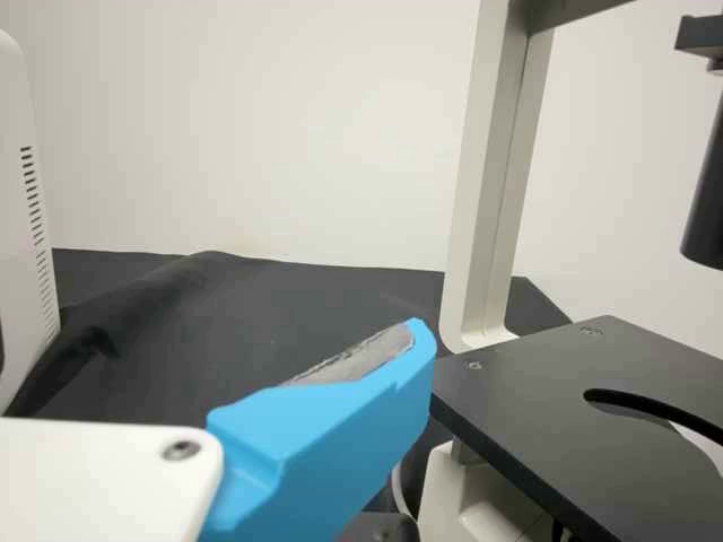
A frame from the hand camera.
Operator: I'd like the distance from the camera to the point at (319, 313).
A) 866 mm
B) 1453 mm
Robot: A)
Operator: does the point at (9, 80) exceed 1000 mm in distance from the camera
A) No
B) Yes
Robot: A)
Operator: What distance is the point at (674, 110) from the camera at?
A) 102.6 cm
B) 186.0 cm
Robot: A)
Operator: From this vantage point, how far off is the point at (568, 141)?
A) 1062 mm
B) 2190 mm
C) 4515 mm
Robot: A)
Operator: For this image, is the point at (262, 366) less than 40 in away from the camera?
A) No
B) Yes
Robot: B)
